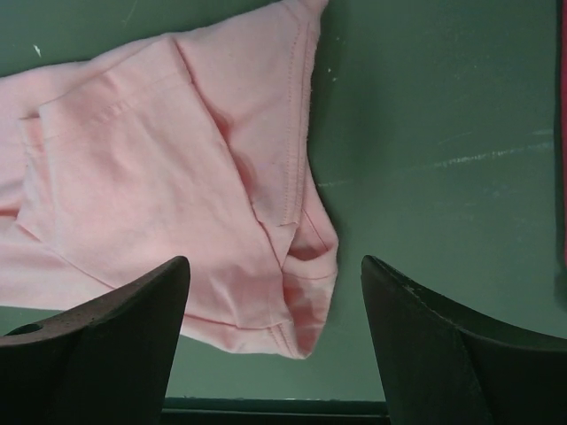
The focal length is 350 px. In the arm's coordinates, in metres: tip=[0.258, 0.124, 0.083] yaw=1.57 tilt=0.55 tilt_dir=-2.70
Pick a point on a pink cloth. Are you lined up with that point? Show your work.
Pink cloth: at (151, 152)
Where the gripper would land: (303, 211)
Gap right in the image ≈ -0.094 m
Gap up in the image ≈ 0.030 m
Image right, in the arm's axes = (cos(yaw), sin(yaw)) = (cos(1.57), sin(1.57)) = (0.001, 1.000)
Image up, in the arm's axes = (-sin(yaw), cos(yaw)) = (-1.000, 0.001)
Move = gap right × image right + gap up × image up = -0.094 × (0.001, 1.000) + 0.030 × (-1.000, 0.001) = (-0.030, -0.094) m
Goal = tip + move = (0.258, 0.124) + (-0.030, -0.094) = (0.228, 0.030) m
Distance to move = √((-0.030)² + (-0.094)²) = 0.099 m
Lined up (within 0.02 m)? 0.099 ≥ 0.02, so no
